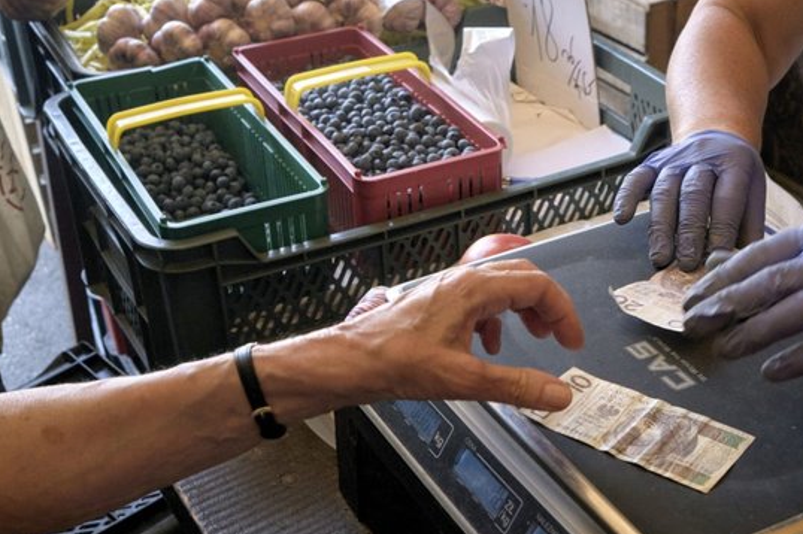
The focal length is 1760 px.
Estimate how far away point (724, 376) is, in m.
0.99
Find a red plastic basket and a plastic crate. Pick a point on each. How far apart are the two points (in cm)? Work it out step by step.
Red plastic basket: at (339, 169), depth ~ 137.0 cm
Plastic crate: at (318, 270), depth ~ 132.8 cm
Difference across the image ~ 8.2 cm
Depth difference = 137.0 - 132.8 = 4.2 cm
Straight-line distance = sqrt(difference across the image**2 + depth difference**2) = sqrt(8.2**2 + 4.2**2) = 9.2 cm
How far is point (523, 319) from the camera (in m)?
1.02
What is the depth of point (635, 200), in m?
1.14
